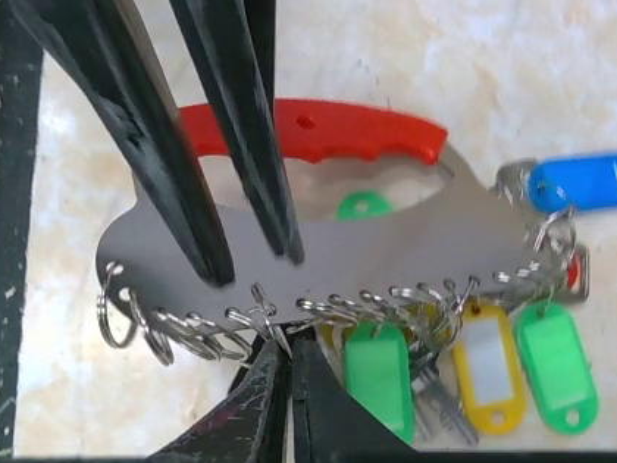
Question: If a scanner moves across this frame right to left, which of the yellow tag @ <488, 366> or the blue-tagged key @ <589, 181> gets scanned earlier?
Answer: the blue-tagged key

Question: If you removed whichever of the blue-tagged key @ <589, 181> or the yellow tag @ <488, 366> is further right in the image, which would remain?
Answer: the yellow tag

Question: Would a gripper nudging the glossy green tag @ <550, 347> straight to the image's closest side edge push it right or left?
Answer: right

